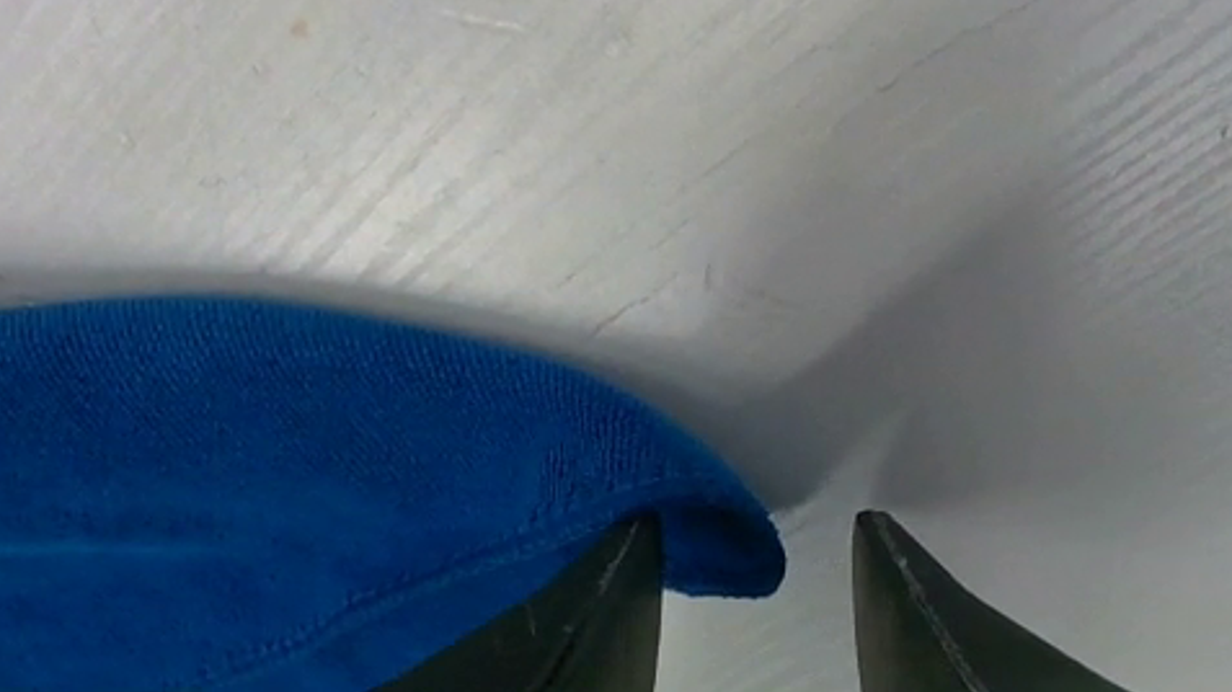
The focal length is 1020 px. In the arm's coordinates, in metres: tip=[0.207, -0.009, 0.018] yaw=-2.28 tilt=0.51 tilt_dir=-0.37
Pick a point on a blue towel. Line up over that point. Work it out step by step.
Blue towel: at (236, 502)
Where the gripper would land: (761, 521)
Offset right in the image: about -0.085 m
Offset up in the image: about -0.002 m
Image right, in the arm's axes = (cos(yaw), sin(yaw)) = (cos(-2.28), sin(-2.28)) = (-0.651, -0.759)
Image up, in the arm's axes = (-sin(yaw), cos(yaw)) = (0.759, -0.651)
Move = offset right * image right + offset up * image up = -0.085 * (-0.651, -0.759) + (-0.002) * (0.759, -0.651) = (0.054, 0.066) m
New position = tip + move = (0.207, -0.009) + (0.054, 0.066) = (0.261, 0.057) m
Distance to move = sqrt(0.054^2 + 0.066^2) = 0.085 m
Lined up already (within 0.02 m)? 0.085 >= 0.02, so no
